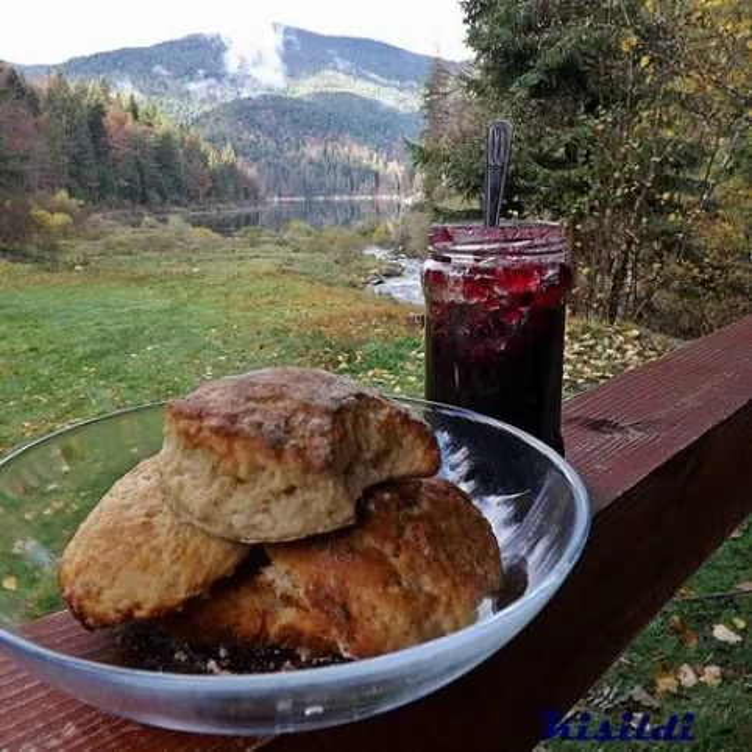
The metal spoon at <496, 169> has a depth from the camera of 632 millimeters.
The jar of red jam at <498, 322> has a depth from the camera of 604 millimeters.
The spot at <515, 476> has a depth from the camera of 579 millimeters.
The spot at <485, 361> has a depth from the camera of 611 millimeters.
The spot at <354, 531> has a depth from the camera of 466 millimeters.
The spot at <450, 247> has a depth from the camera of 613 millimeters.
